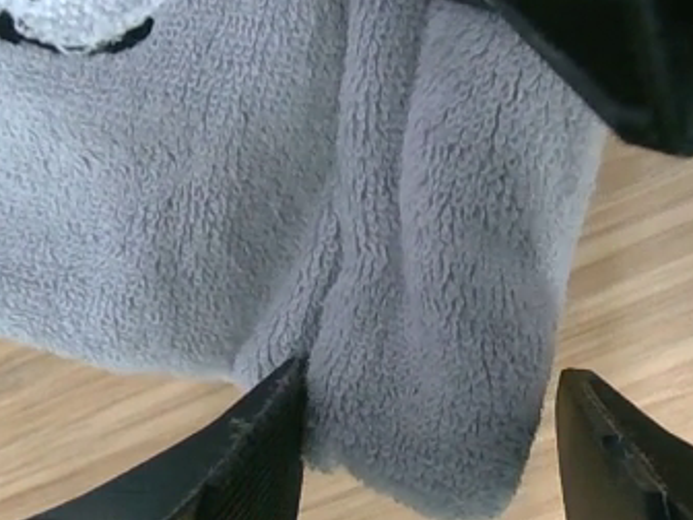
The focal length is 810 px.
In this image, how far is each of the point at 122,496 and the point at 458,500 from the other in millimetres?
56

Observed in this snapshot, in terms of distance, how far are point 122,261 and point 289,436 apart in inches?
1.73

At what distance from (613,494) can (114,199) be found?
9.6 centimetres

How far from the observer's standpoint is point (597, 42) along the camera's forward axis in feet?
0.236

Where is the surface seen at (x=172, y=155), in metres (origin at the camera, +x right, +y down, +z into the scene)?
(-0.029, -0.017, 0.142)

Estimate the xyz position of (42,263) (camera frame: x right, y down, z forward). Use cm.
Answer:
(-5.3, 0.1, 15.1)

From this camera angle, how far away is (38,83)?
143 mm

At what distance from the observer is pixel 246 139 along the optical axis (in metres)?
0.138

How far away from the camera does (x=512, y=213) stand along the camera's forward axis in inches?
4.55

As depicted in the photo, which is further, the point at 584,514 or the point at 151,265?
the point at 151,265

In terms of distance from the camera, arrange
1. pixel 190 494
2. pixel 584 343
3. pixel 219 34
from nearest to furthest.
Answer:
pixel 190 494, pixel 219 34, pixel 584 343

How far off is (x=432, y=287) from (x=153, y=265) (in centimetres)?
5.2

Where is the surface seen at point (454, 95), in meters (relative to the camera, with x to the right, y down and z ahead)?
(0.016, -0.023, 0.116)

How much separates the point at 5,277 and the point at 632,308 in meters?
0.117

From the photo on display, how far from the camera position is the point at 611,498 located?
0.098 m

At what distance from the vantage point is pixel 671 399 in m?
0.159

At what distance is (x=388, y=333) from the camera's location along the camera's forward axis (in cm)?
13.2

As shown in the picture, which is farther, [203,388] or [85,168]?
[203,388]

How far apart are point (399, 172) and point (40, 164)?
0.205 feet

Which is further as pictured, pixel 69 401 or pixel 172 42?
pixel 69 401

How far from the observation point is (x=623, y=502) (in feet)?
0.302

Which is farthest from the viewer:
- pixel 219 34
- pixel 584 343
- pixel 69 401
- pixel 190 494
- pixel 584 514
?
pixel 69 401

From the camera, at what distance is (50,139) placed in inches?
5.71
